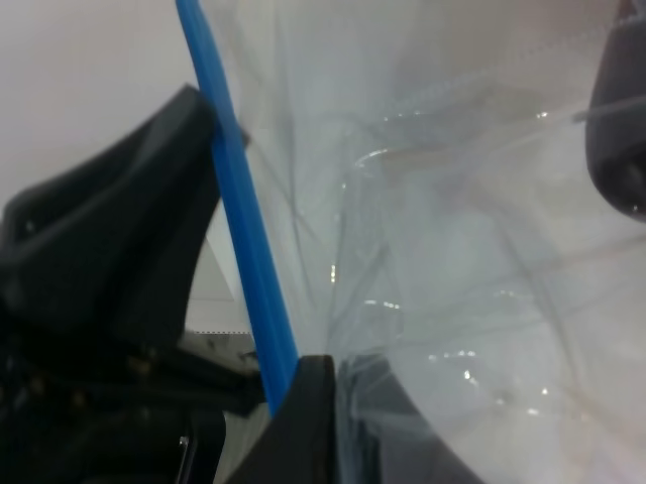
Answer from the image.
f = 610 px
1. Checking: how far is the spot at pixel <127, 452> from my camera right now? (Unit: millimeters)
558 millimeters
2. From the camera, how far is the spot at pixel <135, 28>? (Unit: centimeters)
77.4 centimeters
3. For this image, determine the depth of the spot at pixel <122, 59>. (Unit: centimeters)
79.2 centimeters
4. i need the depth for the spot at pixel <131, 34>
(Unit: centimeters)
77.6 centimeters
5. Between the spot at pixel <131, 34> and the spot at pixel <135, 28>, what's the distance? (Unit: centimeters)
0.9 centimeters
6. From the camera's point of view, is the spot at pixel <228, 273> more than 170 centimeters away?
No
